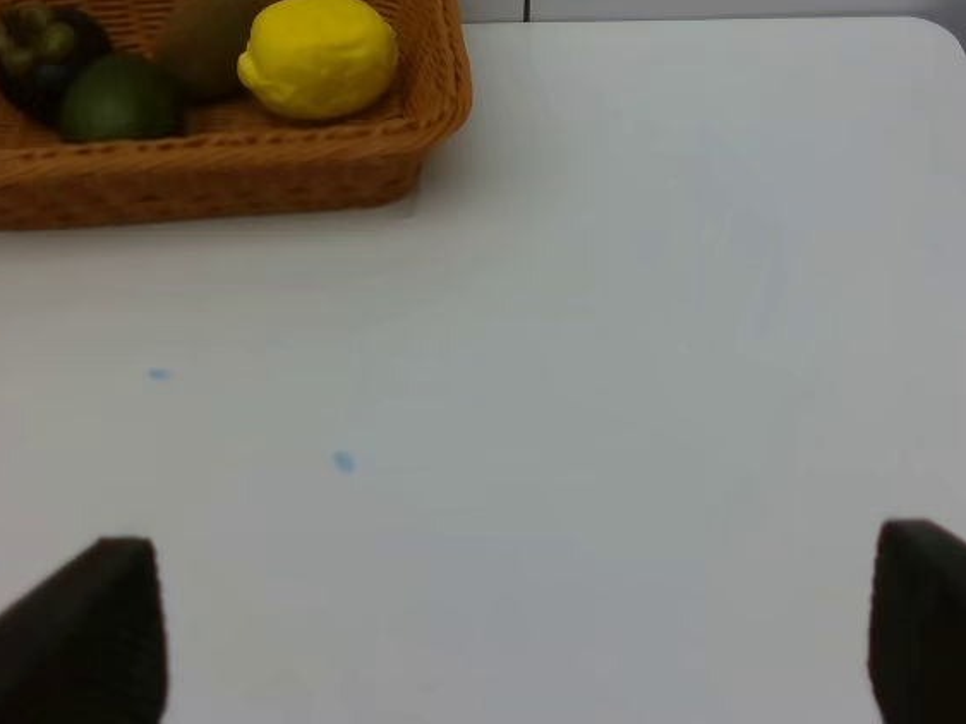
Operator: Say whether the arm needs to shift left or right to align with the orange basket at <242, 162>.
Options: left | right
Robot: left
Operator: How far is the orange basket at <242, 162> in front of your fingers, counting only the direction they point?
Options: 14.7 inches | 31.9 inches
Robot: 14.7 inches
